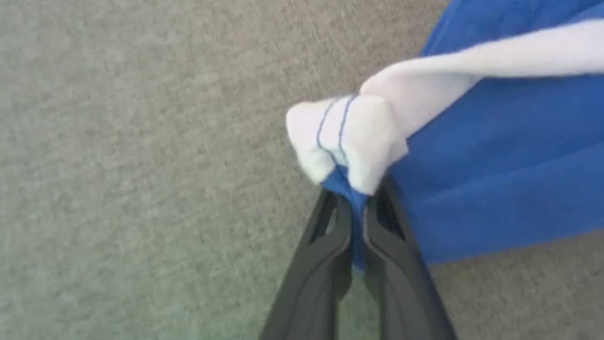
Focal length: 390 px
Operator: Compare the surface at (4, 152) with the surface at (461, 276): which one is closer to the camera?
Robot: the surface at (461, 276)
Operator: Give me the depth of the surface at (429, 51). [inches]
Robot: 4.2 in
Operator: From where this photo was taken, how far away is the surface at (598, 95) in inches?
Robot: 3.6 in
